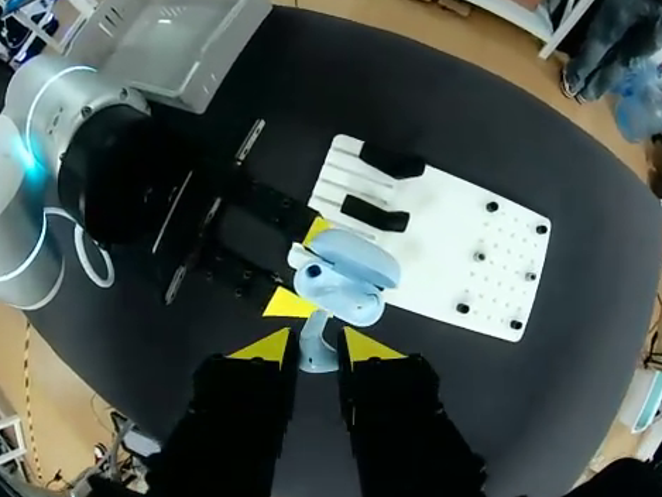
Q1. From where the camera sits, does the spot at pixel (405, 297) lie nearer than the spot at pixel (482, 44)? True or false?
A1. true

Q2. Given 530 mm, is the spot at pixel (535, 331) nearer the camera than that? True or false?
A2. true

Q3. Depth of the spot at pixel (163, 379) from the viewer (mm)? Just the number.
A3. 320

Q4. Give me the direct distance from the spot at pixel (163, 379) to the spot at pixel (374, 194). [mm] Just the number.
A4. 353

Q5. Are the camera and the spot at pixel (374, 194) separated by more than 100 mm? True or false?
A5. true

Q6. Depth estimate for the spot at pixel (517, 304), please. [mm] Just the number.
A6. 305

Q7. How far away does the spot at pixel (199, 267) sit from the point where this was shot (mm)? Just the number.
A7. 169

